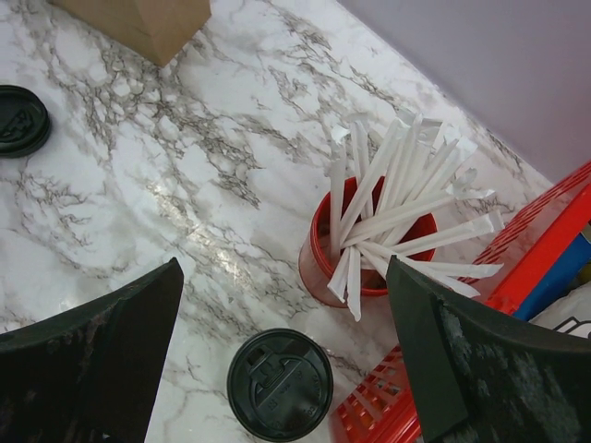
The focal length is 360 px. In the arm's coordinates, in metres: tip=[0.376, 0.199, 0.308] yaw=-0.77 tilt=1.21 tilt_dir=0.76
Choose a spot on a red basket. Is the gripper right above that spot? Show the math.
Red basket: pixel (366, 417)
Where the gripper would land: (268, 322)
Error right in the image: about 0.074 m
Error up in the image: about -0.081 m
Image right, in the arm's axes = (cos(yaw), sin(yaw)) = (cos(-0.77), sin(-0.77)) = (0.718, -0.696)
Image up, in the arm's axes = (-sin(yaw), cos(yaw)) = (0.696, 0.718)
Move = error right * image right + error up * image up = 0.074 * (0.718, -0.696) + (-0.081) * (0.696, 0.718) = (-0.003, -0.110) m
Target = tip + move = (0.376, 0.199) + (-0.003, -0.110) = (0.373, 0.089) m
Distance to move = sqrt((-0.003)^2 + (-0.110)^2) = 0.110 m
Lined up (within 0.02 m)? 0.110 >= 0.02, so no
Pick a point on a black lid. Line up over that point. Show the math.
Black lid: pixel (280, 376)
Where the gripper would land: (268, 322)
Error right in the image: about 0.008 m
Error up in the image: about -0.052 m
Image right, in the arm's axes = (cos(yaw), sin(yaw)) = (cos(-0.77), sin(-0.77)) = (0.718, -0.696)
Image up, in the arm's axes = (-sin(yaw), cos(yaw)) = (0.696, 0.718)
Move = error right * image right + error up * image up = 0.008 * (0.718, -0.696) + (-0.052) * (0.696, 0.718) = (-0.030, -0.043) m
Target = tip + move = (0.376, 0.199) + (-0.030, -0.043) = (0.346, 0.156) m
Distance to move = sqrt((-0.030)^2 + (-0.043)^2) = 0.052 m
Already lined up (within 0.02 m)? 0.052 >= 0.02, so no
